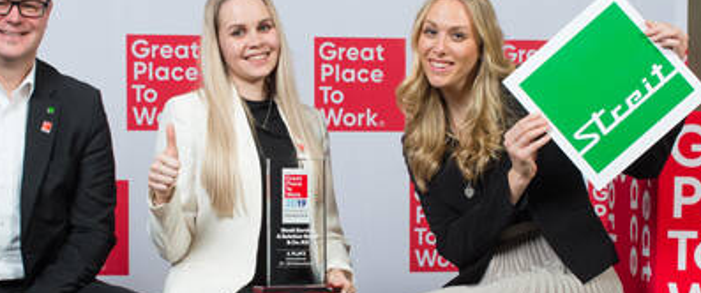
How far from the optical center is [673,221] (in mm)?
2305

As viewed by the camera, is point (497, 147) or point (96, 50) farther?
point (96, 50)

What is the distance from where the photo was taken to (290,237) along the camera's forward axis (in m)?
2.25

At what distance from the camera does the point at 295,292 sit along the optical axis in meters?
2.28

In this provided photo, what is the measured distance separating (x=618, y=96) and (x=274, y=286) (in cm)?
92

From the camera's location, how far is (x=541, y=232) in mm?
2209

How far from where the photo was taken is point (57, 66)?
3243 mm

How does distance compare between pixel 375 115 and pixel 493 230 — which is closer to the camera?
pixel 493 230

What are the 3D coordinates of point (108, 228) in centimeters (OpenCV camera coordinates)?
(-61, 21, 235)

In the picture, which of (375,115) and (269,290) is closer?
(269,290)

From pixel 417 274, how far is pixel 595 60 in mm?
1469

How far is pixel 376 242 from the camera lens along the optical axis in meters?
3.39

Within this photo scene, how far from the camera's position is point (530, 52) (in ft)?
11.4

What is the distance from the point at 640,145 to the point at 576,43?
0.90 feet

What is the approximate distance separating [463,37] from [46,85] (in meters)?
1.06

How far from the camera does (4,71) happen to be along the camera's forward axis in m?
2.34

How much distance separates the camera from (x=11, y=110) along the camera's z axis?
2.33 metres

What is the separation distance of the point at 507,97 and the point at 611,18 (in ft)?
1.04

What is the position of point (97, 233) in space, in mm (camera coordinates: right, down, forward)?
(-625, 216, 2315)

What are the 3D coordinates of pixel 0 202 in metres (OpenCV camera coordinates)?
(-0.85, 0.13, 2.26)

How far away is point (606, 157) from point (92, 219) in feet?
4.09
